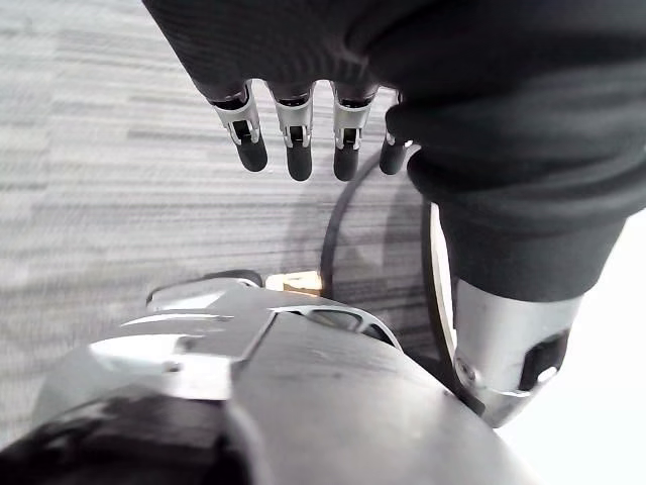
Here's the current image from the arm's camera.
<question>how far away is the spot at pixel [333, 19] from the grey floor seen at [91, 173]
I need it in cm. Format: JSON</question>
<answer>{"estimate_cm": 61.2}</answer>
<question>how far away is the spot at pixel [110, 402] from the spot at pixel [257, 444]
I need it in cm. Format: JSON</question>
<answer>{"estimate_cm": 5.3}</answer>
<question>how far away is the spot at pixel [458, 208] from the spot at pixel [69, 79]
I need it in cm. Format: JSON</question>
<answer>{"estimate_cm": 71.9}</answer>
